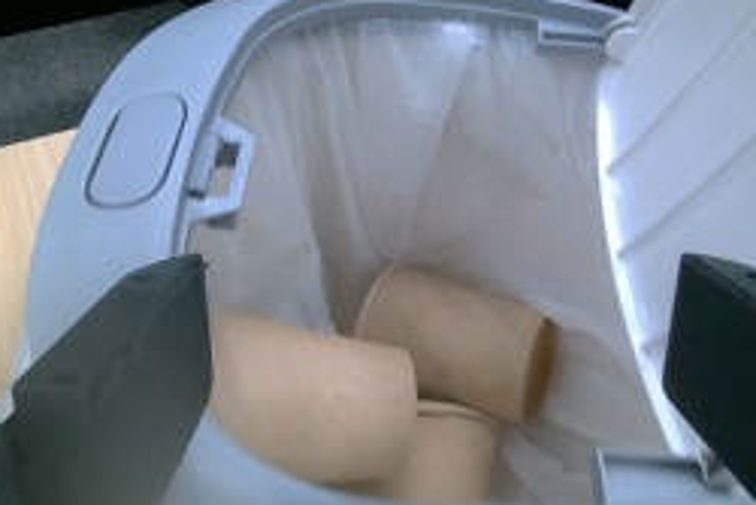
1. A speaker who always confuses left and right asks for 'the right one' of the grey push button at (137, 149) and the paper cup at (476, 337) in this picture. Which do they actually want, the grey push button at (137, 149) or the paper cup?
The grey push button.
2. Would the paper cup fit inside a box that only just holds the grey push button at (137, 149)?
No.
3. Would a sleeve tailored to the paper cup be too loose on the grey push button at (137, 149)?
Yes.
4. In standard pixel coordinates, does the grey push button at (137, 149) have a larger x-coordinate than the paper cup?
No.
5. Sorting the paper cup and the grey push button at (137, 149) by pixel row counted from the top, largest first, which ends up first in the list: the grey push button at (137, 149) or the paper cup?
The paper cup.
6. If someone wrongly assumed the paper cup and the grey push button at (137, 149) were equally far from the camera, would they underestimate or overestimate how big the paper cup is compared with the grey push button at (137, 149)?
Underestimate.
